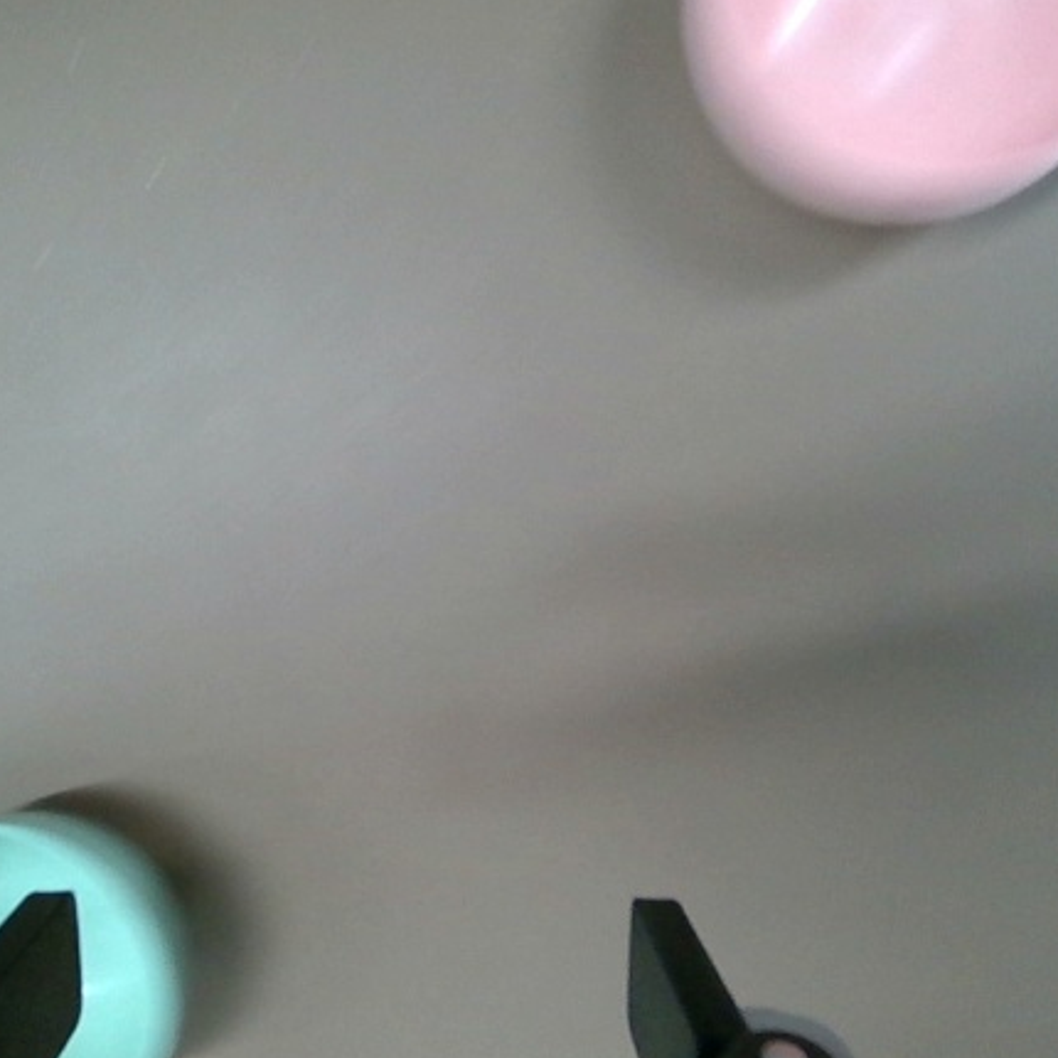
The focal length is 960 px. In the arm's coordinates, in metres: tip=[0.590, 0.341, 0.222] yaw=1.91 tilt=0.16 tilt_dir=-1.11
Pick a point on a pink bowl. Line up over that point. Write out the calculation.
Pink bowl: at (926, 84)
Going straight down, the gripper lands at: (485, 647)
Offset right in the picture ≈ 0.154 m
Offset up in the picture ≈ 0.201 m
Picture right, in the arm's axes = (cos(yaw), sin(yaw)) = (cos(1.91), sin(1.91)) = (-0.333, 0.943)
Picture up, in the arm's axes = (-sin(yaw), cos(yaw)) = (-0.943, -0.333)
Move = offset right × picture right + offset up × picture up = 0.154 × (-0.333, 0.943) + 0.201 × (-0.943, -0.333) = (-0.241, 0.078) m
Goal = tip + move = (0.590, 0.341) + (-0.241, 0.078) = (0.349, 0.419) m
Distance to move = √((-0.241)² + 0.078²) = 0.253 m
Already lined up (within 0.02 m)? 0.253 ≥ 0.02, so no
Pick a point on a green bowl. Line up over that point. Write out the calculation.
Green bowl: at (121, 995)
Going straight down, the gripper lands at: (485, 647)
Offset right in the picture ≈ -0.150 m
Offset up in the picture ≈ -0.145 m
Picture right, in the arm's axes = (cos(yaw), sin(yaw)) = (cos(1.91), sin(1.91)) = (-0.333, 0.943)
Picture up, in the arm's axes = (-sin(yaw), cos(yaw)) = (-0.943, -0.333)
Move = offset right × picture right + offset up × picture up = -0.150 × (-0.333, 0.943) + (-0.145) × (-0.943, -0.333) = (0.187, -0.093) m
Goal = tip + move = (0.590, 0.341) + (0.187, -0.093) = (0.777, 0.248) m
Distance to move = √(0.187² + (-0.093)²) = 0.209 m
Already lined up (within 0.02 m)? 0.209 ≥ 0.02, so no
